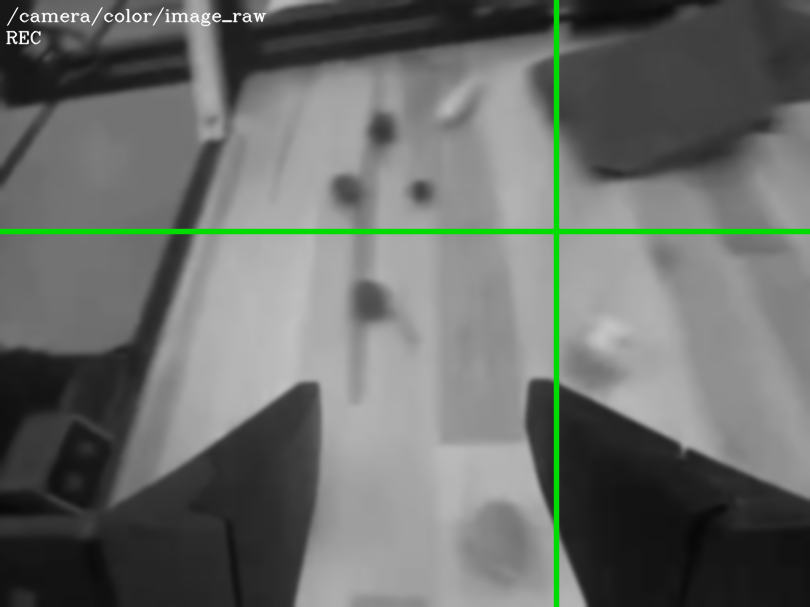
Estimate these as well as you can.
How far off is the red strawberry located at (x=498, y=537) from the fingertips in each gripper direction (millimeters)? right 45 millimetres, down 124 millimetres and forward 93 millimetres
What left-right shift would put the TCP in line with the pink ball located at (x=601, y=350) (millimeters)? right 109 millimetres
